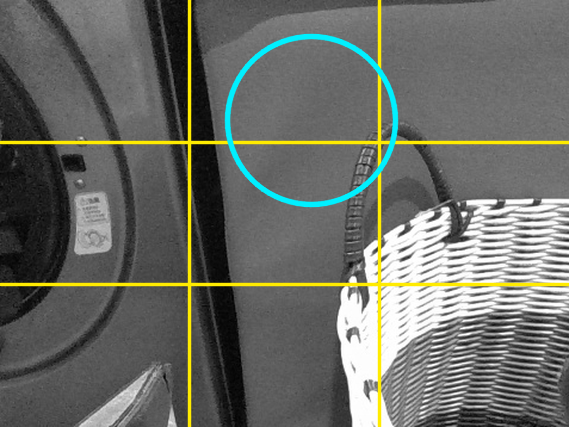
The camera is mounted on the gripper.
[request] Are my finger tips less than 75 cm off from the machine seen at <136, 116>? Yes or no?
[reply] Yes.
